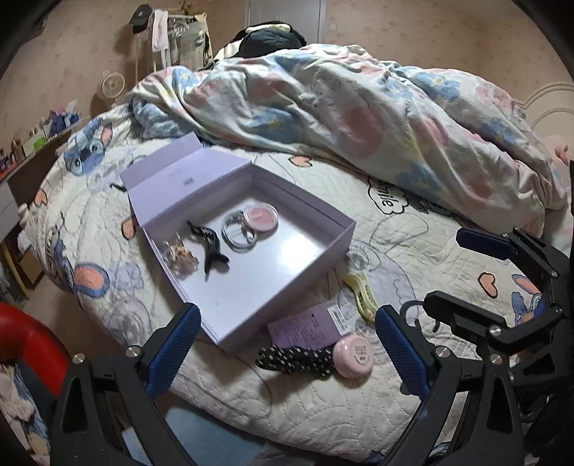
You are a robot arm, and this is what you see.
> Between the open lilac box at <332, 220> and the rumpled floral duvet at <359, 115>, which is further from where the shot was taken?
The rumpled floral duvet
> How far is the spot at <318, 366> from me, looking through this camera?
206 mm
> Depth to the pink round compact at <261, 217>, please.
338 mm
